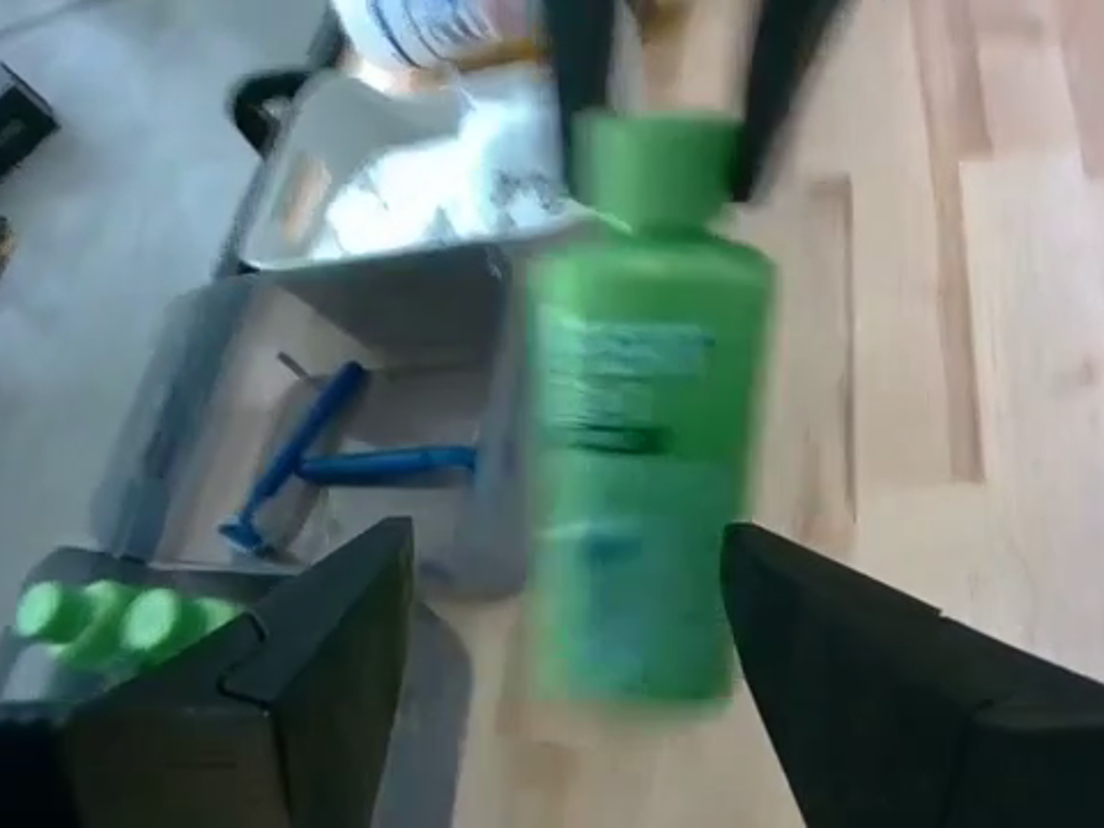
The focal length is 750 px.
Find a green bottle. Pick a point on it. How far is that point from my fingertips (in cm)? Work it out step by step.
Where the fingertips would meet: pixel (570, 552), depth ≈ 11.0 cm
Green bottle: pixel (649, 295), depth ≈ 10.1 cm
Ahead = object depth − fingertip depth = 10.1 − 11.0 = -0.9 cm
Right of the fingertips ≈ 1.0 cm
Down from the fingertips ≈ -3.6 cm
Distance = √(ahead² + right² + down²) = √((-0.9)² + 1.0² + (-3.6)²) = 3.8 cm
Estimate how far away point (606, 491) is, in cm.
11.1
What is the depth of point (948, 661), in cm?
6.5
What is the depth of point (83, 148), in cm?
269.5
